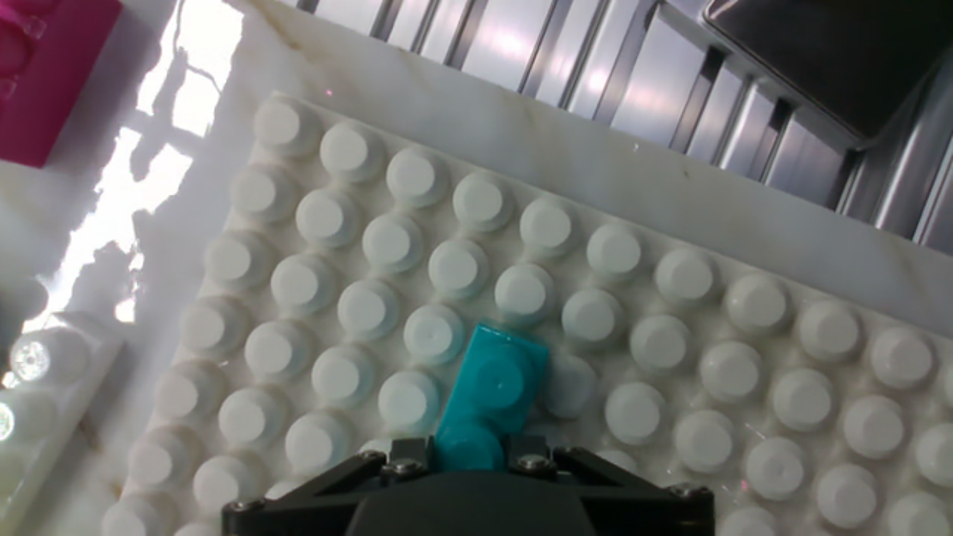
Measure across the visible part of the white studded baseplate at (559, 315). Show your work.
Actual size ≈ 31.0 cm
Edges: (185, 315), (883, 315)
Apparent size = 883 - 185 = 698 px
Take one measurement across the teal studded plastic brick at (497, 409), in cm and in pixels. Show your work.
Actual size ≈ 2.6 cm
Edges: (452, 393), (525, 420)
Apparent size = sqrt((525 - 452)^2 + (420 - 393)^2) = 78 px
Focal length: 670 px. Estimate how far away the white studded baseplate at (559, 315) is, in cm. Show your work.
Distance = focal length * actual size / apparent size = 670 * 31.0 / 698 = 29.8 cm
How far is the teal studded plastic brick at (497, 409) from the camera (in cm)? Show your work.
Distance = focal length * actual size / apparent size = 670 * 2.6 / 78 = 22.3 cm
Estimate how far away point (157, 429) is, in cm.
30.9
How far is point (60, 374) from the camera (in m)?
0.306
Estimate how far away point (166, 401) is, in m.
0.302
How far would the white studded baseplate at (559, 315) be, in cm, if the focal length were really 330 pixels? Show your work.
Distance = focal length * actual size / apparent size = 330 * 31.0 / 698 = 14.7 cm
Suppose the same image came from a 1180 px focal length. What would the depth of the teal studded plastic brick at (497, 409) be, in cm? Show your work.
Distance = focal length * actual size / apparent size = 1180 * 2.6 / 78 = 39.3 cm
